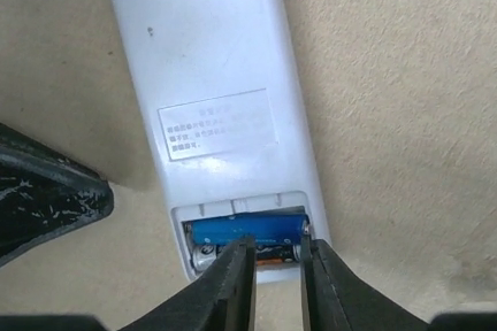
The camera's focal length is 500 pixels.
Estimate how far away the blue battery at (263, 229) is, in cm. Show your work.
Real size ≈ 4.2 cm
Endpoints: (189, 229), (307, 229)
Size in the image = 307 - 189 = 118 px
Depth = focal length * real size / size in the image = 500 * 4.2 / 118 = 17.8 cm
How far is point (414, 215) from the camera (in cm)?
17.4
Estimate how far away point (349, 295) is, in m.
0.095
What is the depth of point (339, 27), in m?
0.164
